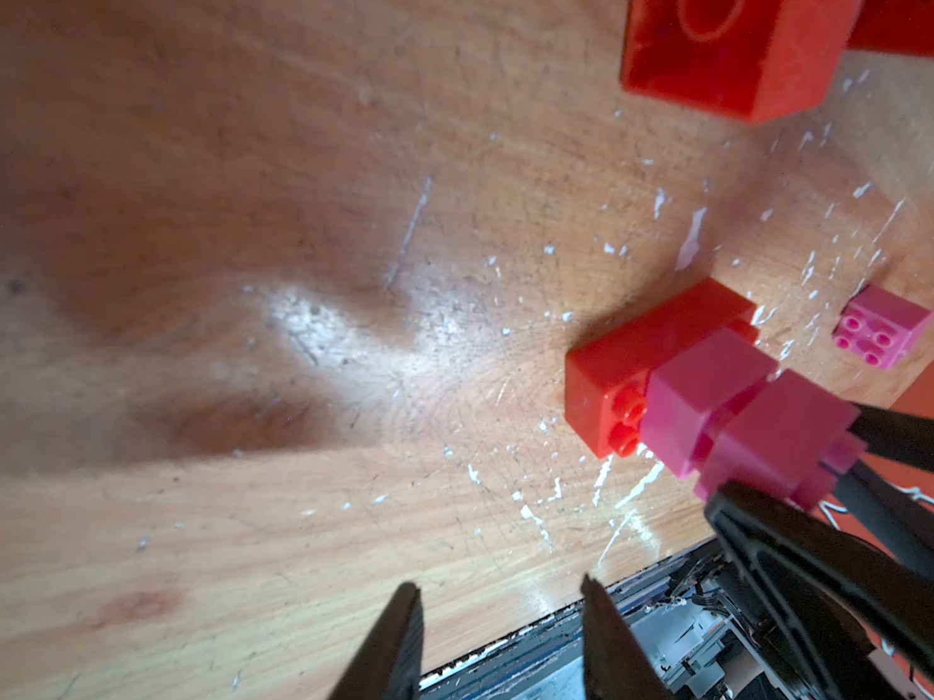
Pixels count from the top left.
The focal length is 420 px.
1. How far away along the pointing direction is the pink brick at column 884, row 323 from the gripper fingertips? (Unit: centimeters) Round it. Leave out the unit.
15
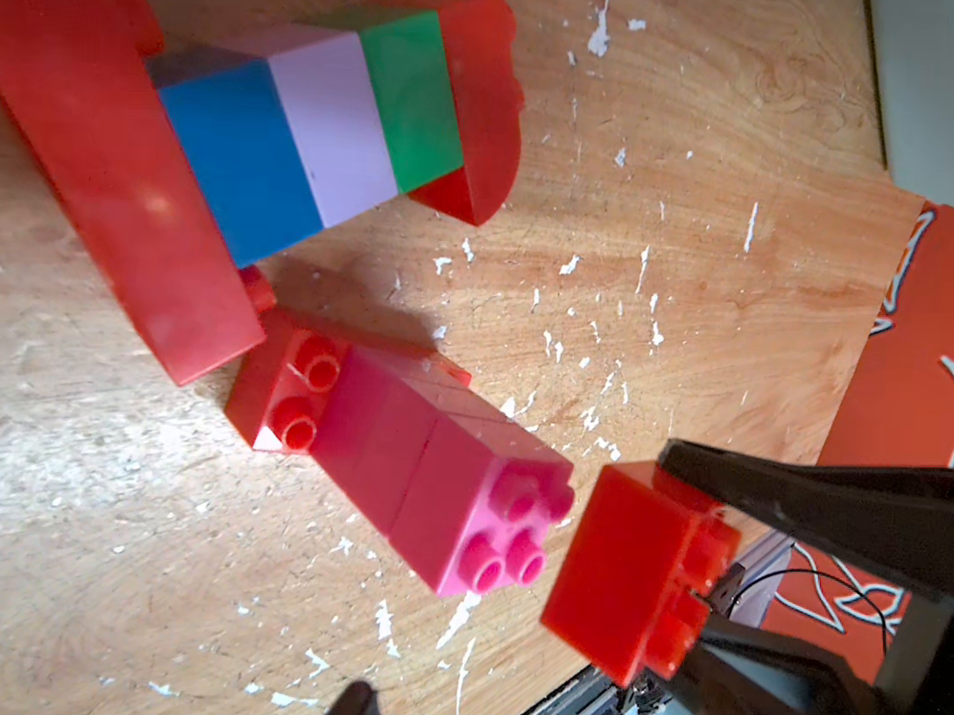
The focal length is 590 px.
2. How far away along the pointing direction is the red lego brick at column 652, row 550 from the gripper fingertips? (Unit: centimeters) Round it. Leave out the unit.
2
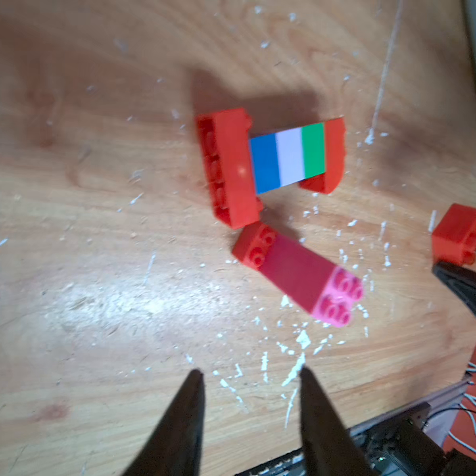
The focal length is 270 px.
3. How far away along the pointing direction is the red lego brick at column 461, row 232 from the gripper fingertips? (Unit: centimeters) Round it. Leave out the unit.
11
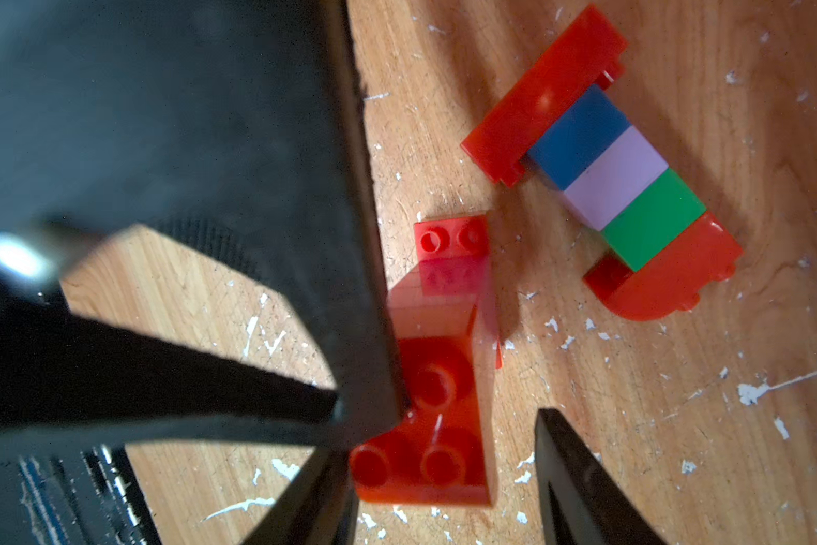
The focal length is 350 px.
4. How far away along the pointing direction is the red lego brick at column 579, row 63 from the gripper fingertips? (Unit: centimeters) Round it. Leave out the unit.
7
